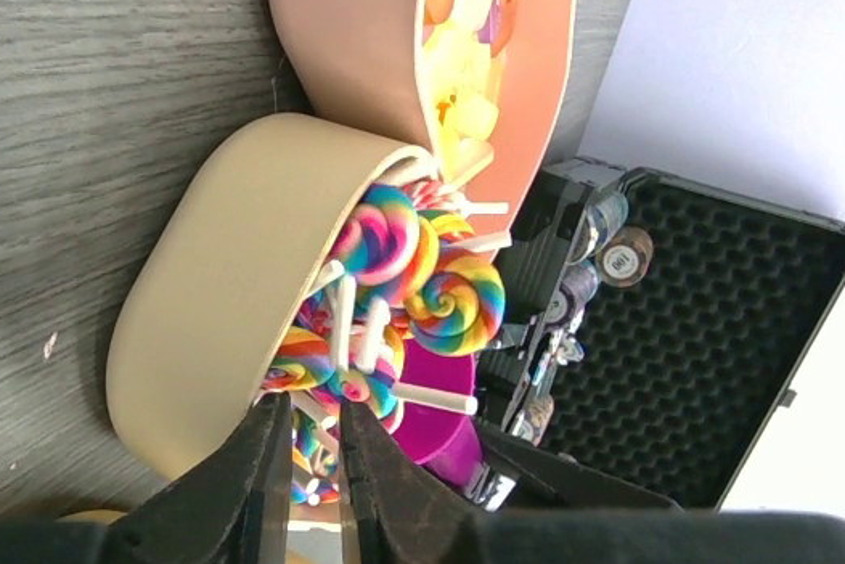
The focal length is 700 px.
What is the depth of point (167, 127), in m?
0.15
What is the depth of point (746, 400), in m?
0.66
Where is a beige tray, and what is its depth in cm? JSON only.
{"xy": [286, 175], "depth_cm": 15.1}
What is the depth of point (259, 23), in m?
0.17
